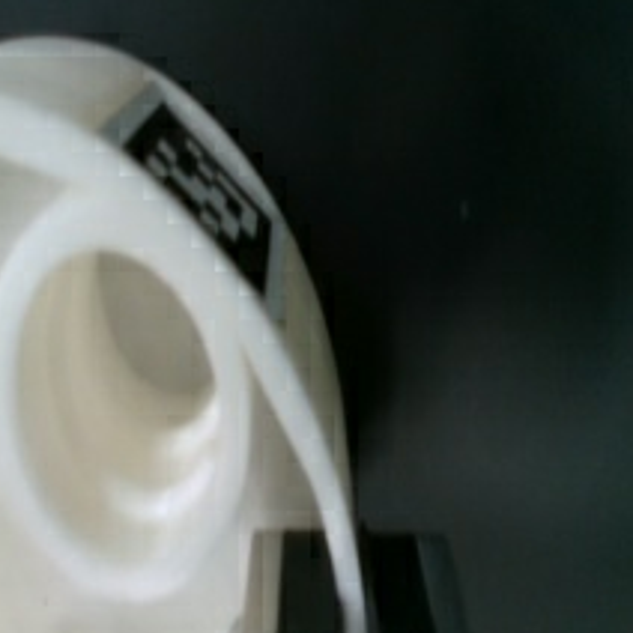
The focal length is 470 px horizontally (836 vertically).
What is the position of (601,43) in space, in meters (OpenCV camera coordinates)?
(0.048, -0.026, 0.080)

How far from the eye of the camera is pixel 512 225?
8.7 centimetres

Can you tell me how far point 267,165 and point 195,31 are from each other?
0.67 inches

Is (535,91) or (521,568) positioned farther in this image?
(521,568)

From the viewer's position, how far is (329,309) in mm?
90

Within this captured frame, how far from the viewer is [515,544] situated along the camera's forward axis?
10.1 centimetres

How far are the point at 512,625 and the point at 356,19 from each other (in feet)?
0.265

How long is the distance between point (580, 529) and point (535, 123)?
0.167 ft

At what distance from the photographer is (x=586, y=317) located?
0.091 metres

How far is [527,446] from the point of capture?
9.6 centimetres

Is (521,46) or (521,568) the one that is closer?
(521,46)

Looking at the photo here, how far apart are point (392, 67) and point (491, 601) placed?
69mm

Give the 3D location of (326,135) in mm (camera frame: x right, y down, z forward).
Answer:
(2, -18, 83)

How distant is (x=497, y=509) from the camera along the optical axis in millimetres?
99

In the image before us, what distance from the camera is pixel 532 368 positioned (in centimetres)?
9.3

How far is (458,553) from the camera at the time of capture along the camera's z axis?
4.00 inches

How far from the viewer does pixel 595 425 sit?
3.75 inches

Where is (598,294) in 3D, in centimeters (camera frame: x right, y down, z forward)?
(5.3, -0.2, 9.0)

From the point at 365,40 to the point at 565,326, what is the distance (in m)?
0.049

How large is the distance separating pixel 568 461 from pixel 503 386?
0.017m
